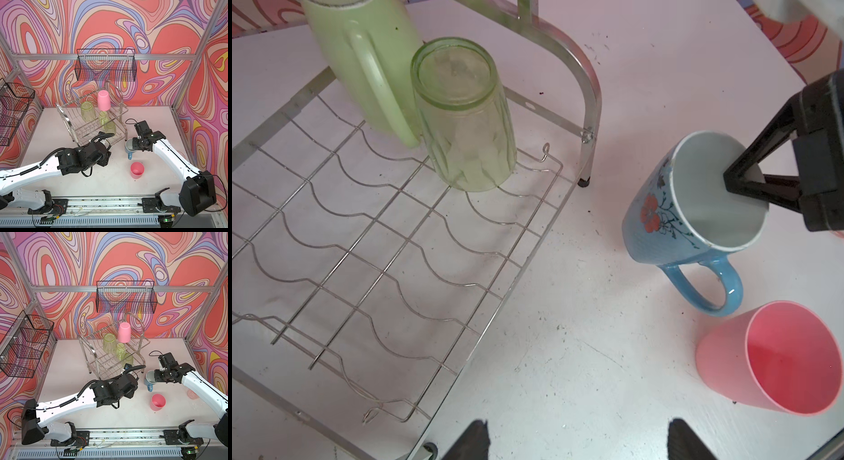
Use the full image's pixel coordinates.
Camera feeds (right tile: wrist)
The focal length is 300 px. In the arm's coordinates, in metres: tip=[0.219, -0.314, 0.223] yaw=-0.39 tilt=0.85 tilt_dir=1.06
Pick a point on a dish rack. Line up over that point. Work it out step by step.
Dish rack: pixel (593, 90)
Spot straight below the gripper: (544, 410)
Offset right in the picture ≈ 0.025 m
Offset up in the picture ≈ 0.235 m
Picture right, in the arm's axes = (cos(yaw), sin(yaw)) = (cos(-0.39), sin(-0.39)) = (0.925, -0.380)
Picture up, in the arm's axes = (-sin(yaw), cos(yaw)) = (0.380, 0.925)
Move = offset right · picture right + offset up · picture up = 0.025 · (0.925, -0.380) + 0.235 · (0.380, 0.925) = (0.112, 0.208) m
Target = tip + move = (0.219, -0.314) + (0.112, 0.208) = (0.331, -0.106) m
Length of the move = √(0.112² + 0.208²) = 0.236 m
Lined up before the move (within 0.02 m)? 0.236 ≥ 0.02, so no
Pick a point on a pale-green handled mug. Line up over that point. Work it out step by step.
Pale-green handled mug: pixel (363, 56)
Spot straight below the gripper: (544, 410)
Offset right in the picture ≈ -0.150 m
Offset up in the picture ≈ 0.234 m
Picture right, in the arm's axes = (cos(yaw), sin(yaw)) = (cos(-0.39), sin(-0.39)) = (0.925, -0.380)
Picture up, in the arm's axes = (-sin(yaw), cos(yaw)) = (0.380, 0.925)
Move = offset right · picture right + offset up · picture up = -0.150 · (0.925, -0.380) + 0.234 · (0.380, 0.925) = (-0.050, 0.273) m
Target = tip + move = (0.219, -0.314) + (-0.050, 0.273) = (0.169, -0.041) m
Length of the move = √((-0.050)² + 0.273²) = 0.278 m
Lined up before the move (within 0.02 m)? 0.278 ≥ 0.02, so no
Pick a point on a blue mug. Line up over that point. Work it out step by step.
Blue mug: pixel (662, 226)
Spot straight below the gripper: (544, 410)
Offset right in the picture ≈ 0.070 m
Offset up in the picture ≈ 0.114 m
Picture right, in the arm's axes = (cos(yaw), sin(yaw)) = (cos(-0.39), sin(-0.39)) = (0.925, -0.380)
Picture up, in the arm's axes = (-sin(yaw), cos(yaw)) = (0.380, 0.925)
Move = offset right · picture right + offset up · picture up = 0.070 · (0.925, -0.380) + 0.114 · (0.380, 0.925) = (0.108, 0.079) m
Target = tip + move = (0.219, -0.314) + (0.108, 0.079) = (0.327, -0.235) m
Length of the move = √(0.108² + 0.079²) = 0.134 m
Lined up before the move (within 0.02 m)? 0.134 ≥ 0.02, so no
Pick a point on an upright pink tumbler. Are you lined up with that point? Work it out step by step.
Upright pink tumbler: pixel (770, 362)
Spot straight below the gripper: (544, 410)
Offset right in the picture ≈ 0.219 m
Offset up in the picture ≈ 0.041 m
Picture right, in the arm's axes = (cos(yaw), sin(yaw)) = (cos(-0.39), sin(-0.39)) = (0.925, -0.380)
Picture up, in the arm's axes = (-sin(yaw), cos(yaw)) = (0.380, 0.925)
Move = offset right · picture right + offset up · picture up = 0.219 · (0.925, -0.380) + 0.041 · (0.380, 0.925) = (0.218, -0.045) m
Target = tip + move = (0.219, -0.314) + (0.218, -0.045) = (0.437, -0.359) m
Length of the move = √(0.218² + (-0.045)²) = 0.223 m
Lined up (within 0.02 m)? 0.223 ≥ 0.02, so no
